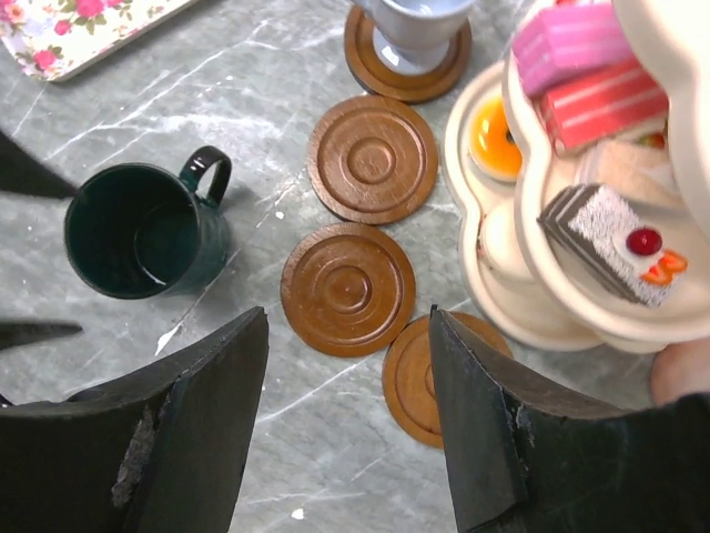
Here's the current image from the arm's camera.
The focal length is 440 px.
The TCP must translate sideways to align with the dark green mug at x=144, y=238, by 17.6 cm to the left.
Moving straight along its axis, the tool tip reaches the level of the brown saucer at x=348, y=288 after 13.3 cm.
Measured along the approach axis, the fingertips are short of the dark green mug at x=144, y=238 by 16.3 cm.
